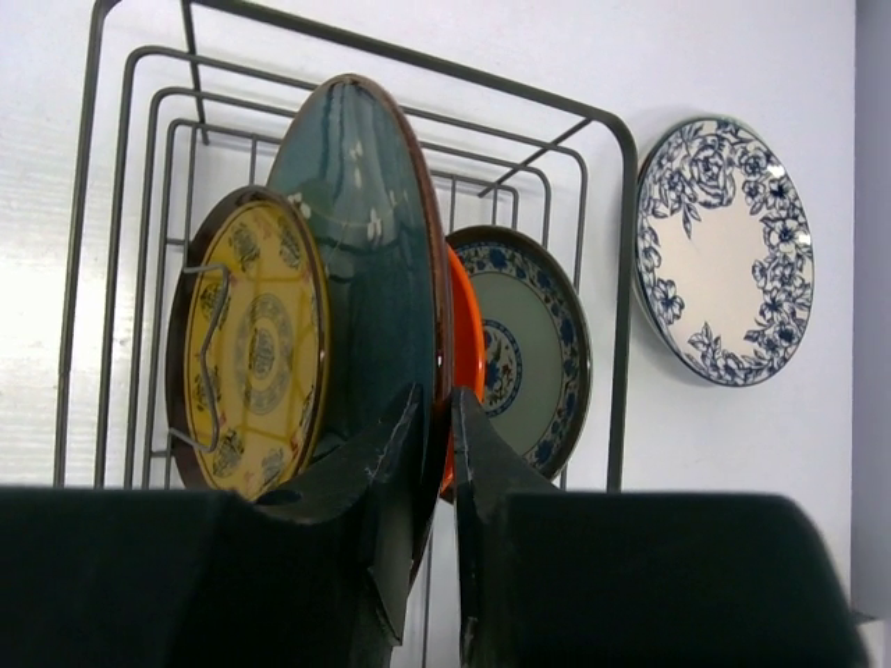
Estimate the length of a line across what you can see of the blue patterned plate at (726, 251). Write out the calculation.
Real size ≈ 21.8 cm
Opposite edges: (725, 118), (725, 384)
Size in pixels = 384 - 118 = 266 px
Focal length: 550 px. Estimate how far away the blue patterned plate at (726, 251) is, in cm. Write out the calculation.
Depth = focal length * real size / size in pixels = 550 * 21.8 / 266 = 45.1 cm
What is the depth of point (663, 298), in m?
0.422
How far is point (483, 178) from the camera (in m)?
0.381
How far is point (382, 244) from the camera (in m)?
0.169
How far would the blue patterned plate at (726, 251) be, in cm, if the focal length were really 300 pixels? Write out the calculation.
Depth = focal length * real size / size in pixels = 300 * 21.8 / 266 = 24.6 cm
